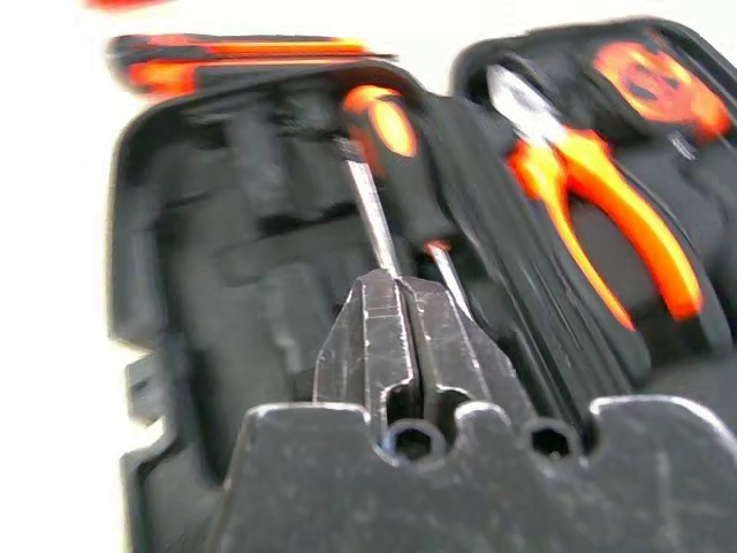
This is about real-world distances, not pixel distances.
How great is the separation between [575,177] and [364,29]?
5.30 inches

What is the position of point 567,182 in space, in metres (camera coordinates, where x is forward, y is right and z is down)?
(0.178, 0.081, -0.037)

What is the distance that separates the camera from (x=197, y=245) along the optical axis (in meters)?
0.169

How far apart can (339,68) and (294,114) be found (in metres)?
0.025

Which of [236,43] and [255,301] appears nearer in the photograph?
[255,301]

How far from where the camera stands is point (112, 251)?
0.516ft

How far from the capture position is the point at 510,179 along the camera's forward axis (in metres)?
0.148

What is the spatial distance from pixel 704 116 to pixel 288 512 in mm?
235

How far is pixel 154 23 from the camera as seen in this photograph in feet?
0.786

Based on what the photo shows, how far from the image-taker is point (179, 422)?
13.6 cm

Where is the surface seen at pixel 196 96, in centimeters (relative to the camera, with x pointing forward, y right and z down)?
(18.3, -6.8, -7.3)

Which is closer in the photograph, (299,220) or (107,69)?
(299,220)

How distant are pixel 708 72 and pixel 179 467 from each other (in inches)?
10.52

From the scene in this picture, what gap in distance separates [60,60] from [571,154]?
24.6 cm

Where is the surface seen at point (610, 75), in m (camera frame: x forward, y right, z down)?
(0.198, 0.109, -0.088)

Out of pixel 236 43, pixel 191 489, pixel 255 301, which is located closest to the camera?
pixel 191 489

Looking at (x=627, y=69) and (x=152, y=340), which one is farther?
(x=627, y=69)

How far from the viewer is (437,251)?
0.135m

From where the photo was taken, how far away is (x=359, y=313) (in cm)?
6.7

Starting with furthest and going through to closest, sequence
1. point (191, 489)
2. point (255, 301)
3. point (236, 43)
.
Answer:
point (236, 43) > point (255, 301) > point (191, 489)

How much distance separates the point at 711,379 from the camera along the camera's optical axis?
13.9 cm

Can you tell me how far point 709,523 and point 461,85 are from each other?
7.69 inches

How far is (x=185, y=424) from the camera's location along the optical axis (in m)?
0.138
